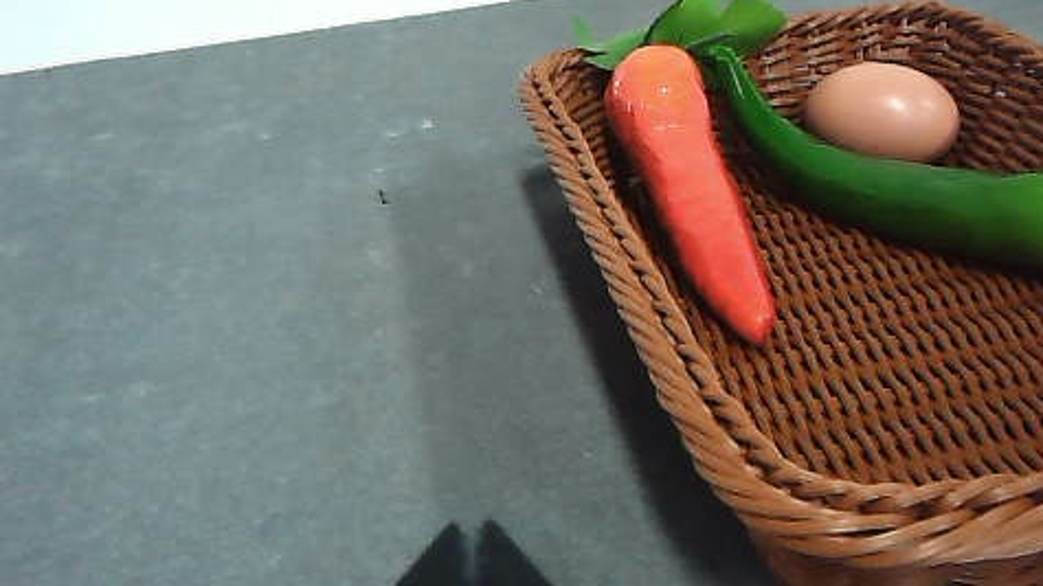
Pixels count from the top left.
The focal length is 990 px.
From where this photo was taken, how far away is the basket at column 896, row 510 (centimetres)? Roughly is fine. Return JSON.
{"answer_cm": 19}
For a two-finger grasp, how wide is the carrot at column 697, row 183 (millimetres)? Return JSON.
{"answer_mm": 28}
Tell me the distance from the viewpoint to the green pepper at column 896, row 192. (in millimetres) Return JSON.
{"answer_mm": 361}
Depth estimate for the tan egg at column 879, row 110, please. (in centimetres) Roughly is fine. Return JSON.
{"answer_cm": 39}
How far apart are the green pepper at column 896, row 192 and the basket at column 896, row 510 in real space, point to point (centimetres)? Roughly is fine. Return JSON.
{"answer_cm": 20}
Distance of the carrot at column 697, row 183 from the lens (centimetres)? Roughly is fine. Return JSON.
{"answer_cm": 35}
